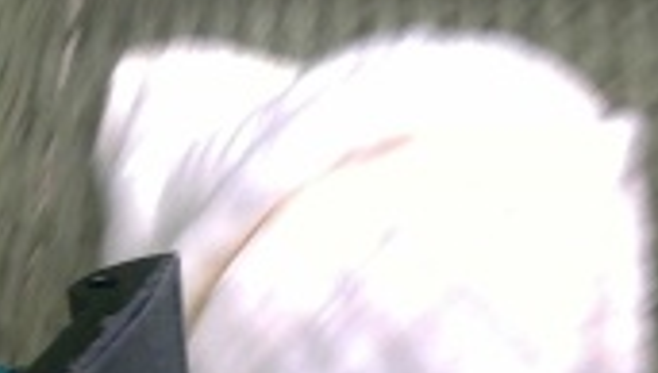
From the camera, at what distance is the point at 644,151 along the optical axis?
0.616ft

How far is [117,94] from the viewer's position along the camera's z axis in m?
0.20

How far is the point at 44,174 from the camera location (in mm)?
197

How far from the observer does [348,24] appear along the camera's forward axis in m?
0.21

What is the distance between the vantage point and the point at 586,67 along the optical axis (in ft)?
0.66

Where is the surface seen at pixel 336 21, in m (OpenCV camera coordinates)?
(0.002, -0.041, 0.213)

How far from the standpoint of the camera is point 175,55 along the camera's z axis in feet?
0.68

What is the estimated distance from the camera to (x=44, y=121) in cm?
20.1

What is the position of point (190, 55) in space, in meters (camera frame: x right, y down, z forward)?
(-0.033, -0.031, 0.208)

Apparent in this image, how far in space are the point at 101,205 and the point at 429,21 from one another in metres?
0.09

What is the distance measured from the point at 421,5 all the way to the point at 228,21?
48 millimetres

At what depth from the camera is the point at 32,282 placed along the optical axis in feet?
0.60

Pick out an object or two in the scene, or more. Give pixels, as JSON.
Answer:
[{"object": "white cloth", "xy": [413, 367]}]
